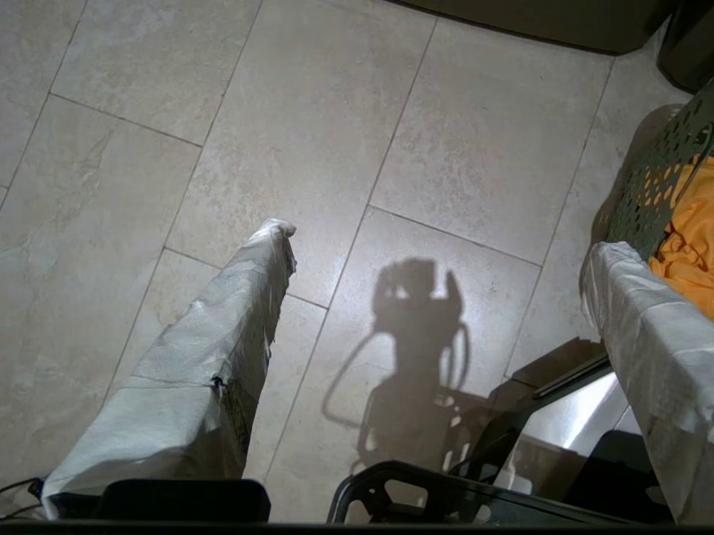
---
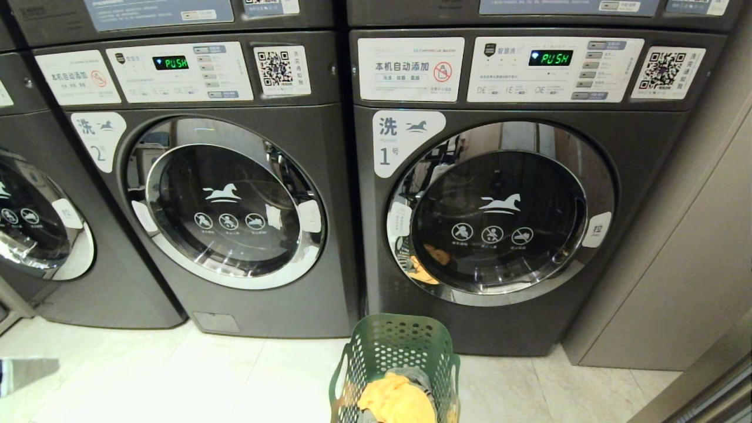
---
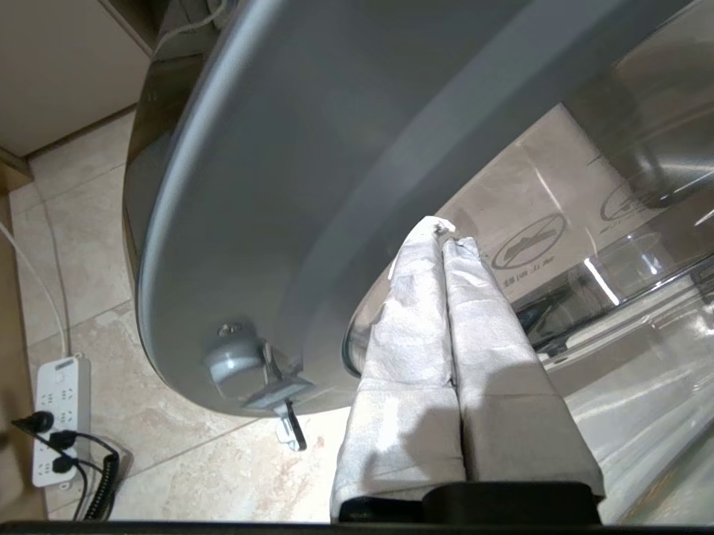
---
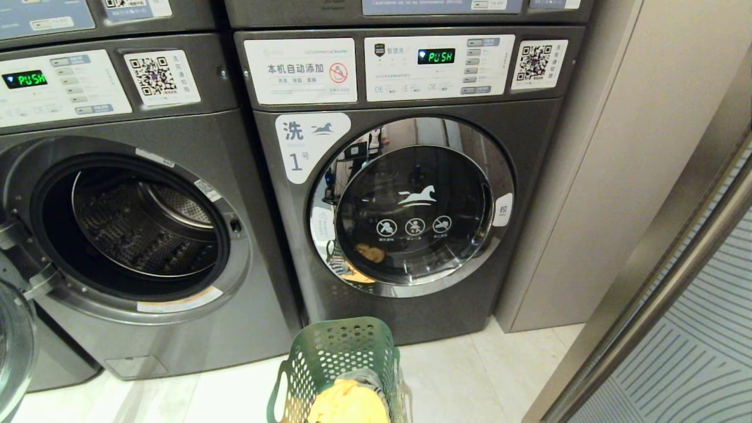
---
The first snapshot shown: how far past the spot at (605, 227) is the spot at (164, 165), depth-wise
Roughly 5.3 inches.
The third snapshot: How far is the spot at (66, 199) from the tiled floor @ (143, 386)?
Approximately 20.0 inches.
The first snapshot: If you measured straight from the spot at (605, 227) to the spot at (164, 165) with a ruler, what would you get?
roughly 32.3 inches
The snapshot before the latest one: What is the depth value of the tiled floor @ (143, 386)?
Its depth is about 38.1 inches.
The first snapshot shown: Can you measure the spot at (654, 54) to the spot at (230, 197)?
Best guess: 32.1 inches.
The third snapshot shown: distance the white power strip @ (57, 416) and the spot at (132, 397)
Approximately 5.9 inches.
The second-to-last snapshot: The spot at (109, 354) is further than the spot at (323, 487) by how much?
Roughly 7.7 inches.
